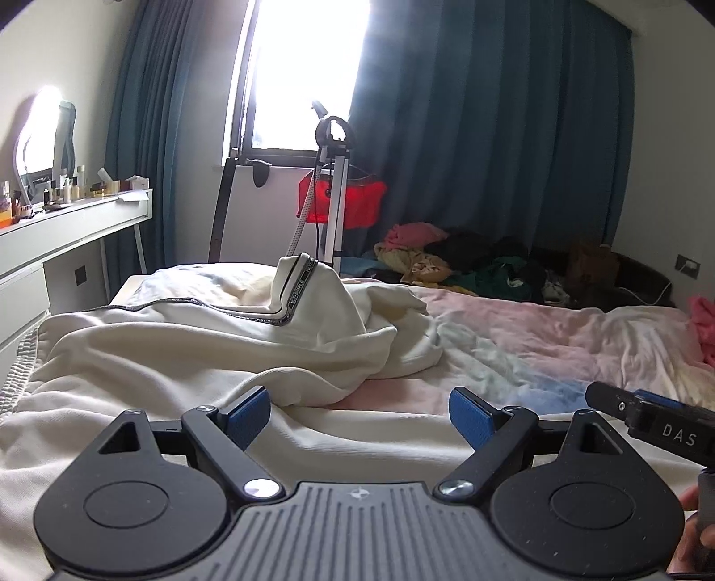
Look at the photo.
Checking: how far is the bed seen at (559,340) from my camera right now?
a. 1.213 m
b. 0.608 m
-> b
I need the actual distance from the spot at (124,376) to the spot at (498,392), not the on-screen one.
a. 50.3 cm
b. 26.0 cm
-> a
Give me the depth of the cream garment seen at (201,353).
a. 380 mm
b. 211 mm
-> a
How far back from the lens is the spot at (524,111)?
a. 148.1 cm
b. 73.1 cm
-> a
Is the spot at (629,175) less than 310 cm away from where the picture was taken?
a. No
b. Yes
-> b
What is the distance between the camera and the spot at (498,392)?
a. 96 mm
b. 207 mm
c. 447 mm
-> c
